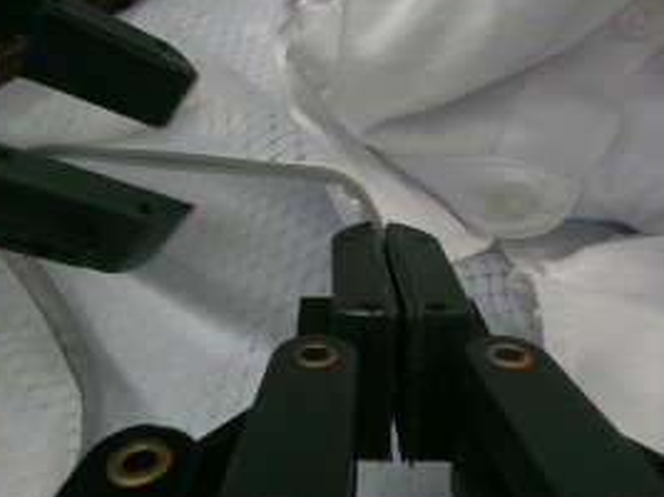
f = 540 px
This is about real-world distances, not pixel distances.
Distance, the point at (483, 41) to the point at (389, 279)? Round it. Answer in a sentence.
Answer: I'd say 6 cm.
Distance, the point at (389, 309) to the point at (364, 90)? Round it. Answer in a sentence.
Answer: I'd say 7 cm.
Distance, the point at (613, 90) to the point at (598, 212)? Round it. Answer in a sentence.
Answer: I'd say 3 cm.
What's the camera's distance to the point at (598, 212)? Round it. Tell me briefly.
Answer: Maybe 14 cm.
